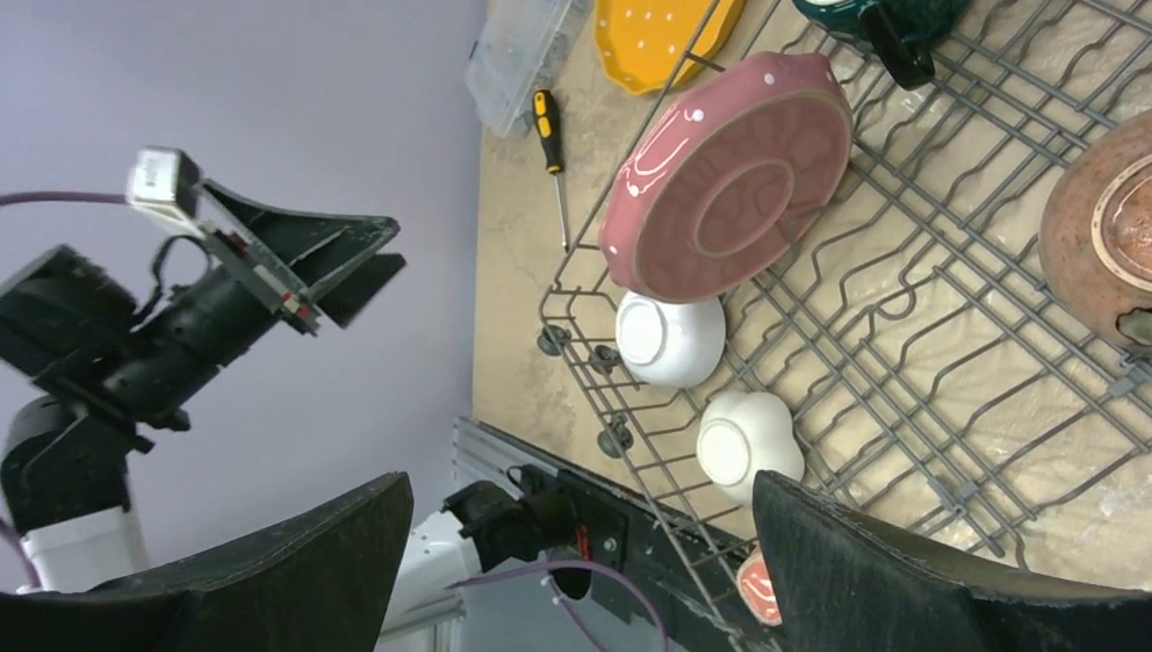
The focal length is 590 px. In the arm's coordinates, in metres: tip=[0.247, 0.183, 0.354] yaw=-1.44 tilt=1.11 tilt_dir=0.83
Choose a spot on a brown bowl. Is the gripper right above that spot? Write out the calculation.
Brown bowl: pixel (1098, 211)
Spot straight below the gripper: (1021, 398)
Gap right in the picture: about 0.054 m
Gap up in the picture: about 0.095 m
Picture right, in the arm's axes = (cos(yaw), sin(yaw)) = (cos(-1.44), sin(-1.44)) = (0.130, -0.991)
Picture up, in the arm's axes = (-sin(yaw), cos(yaw)) = (0.991, 0.130)
Move = gap right * picture right + gap up * picture up = 0.054 * (0.130, -0.991) + 0.095 * (0.991, 0.130) = (0.101, -0.041) m
Goal = tip + move = (0.247, 0.183) + (0.101, -0.041) = (0.348, 0.142) m
Length of the move = sqrt(0.101^2 + (-0.041)^2) = 0.109 m
Lined up (within 0.02 m)? 0.109 >= 0.02, so no
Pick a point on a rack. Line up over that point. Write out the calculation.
Rack: pixel (973, 408)
Spot straight below the gripper: (1021, 398)
Gap right in the picture: about -0.026 m
Gap up in the picture: about -0.008 m
Picture right, in the arm's axes = (cos(yaw), sin(yaw)) = (cos(-1.44), sin(-1.44)) = (0.130, -0.991)
Picture up, in the arm's axes = (-sin(yaw), cos(yaw)) = (0.991, 0.130)
Move = gap right * picture right + gap up * picture up = -0.026 * (0.130, -0.991) + (-0.008) * (0.991, 0.130) = (-0.011, 0.025) m
Goal = tip + move = (0.247, 0.183) + (-0.011, 0.025) = (0.236, 0.208) m
Length of the move = sqrt((-0.011)^2 + 0.025^2) = 0.027 m
Lined up before moving (within 0.02 m)? 0.027 >= 0.02, so no
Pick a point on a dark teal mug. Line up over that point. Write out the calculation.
Dark teal mug: pixel (894, 27)
Spot straight below the gripper: (1021, 398)
Gap right in the picture: about -0.038 m
Gap up in the picture: about 0.222 m
Picture right, in the arm's axes = (cos(yaw), sin(yaw)) = (cos(-1.44), sin(-1.44)) = (0.130, -0.991)
Picture up, in the arm's axes = (-sin(yaw), cos(yaw)) = (0.991, 0.130)
Move = gap right * picture right + gap up * picture up = -0.038 * (0.130, -0.991) + 0.222 * (0.991, 0.130) = (0.215, 0.067) m
Goal = tip + move = (0.247, 0.183) + (0.215, 0.067) = (0.462, 0.250) m
Length of the move = sqrt(0.215^2 + 0.067^2) = 0.225 m
Lined up before moving (within 0.02 m)? 0.225 >= 0.02, so no
